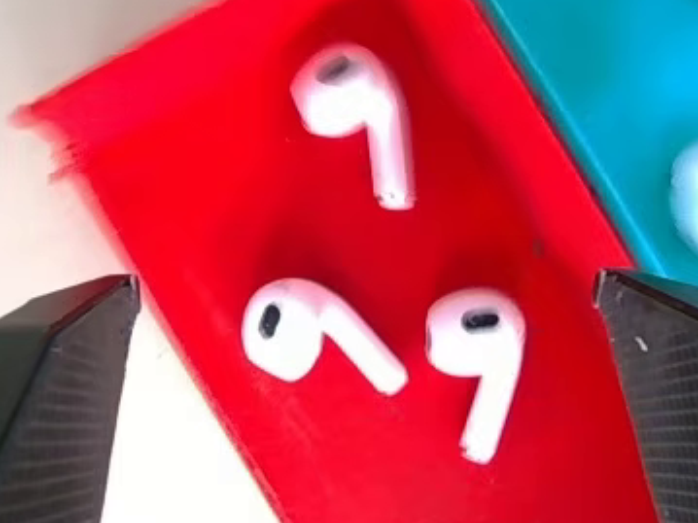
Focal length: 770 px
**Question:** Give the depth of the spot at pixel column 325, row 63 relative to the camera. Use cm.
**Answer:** 15.7 cm

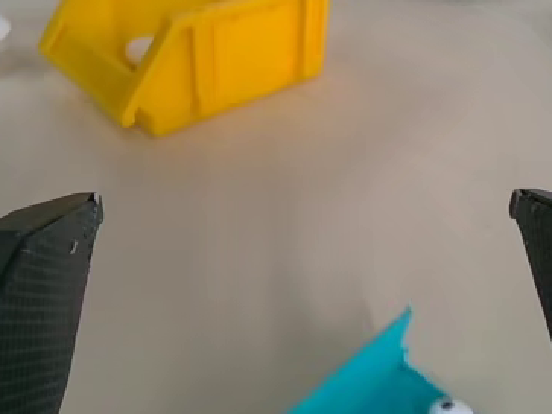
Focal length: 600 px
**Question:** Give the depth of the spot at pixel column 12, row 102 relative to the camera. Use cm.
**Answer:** 44.0 cm

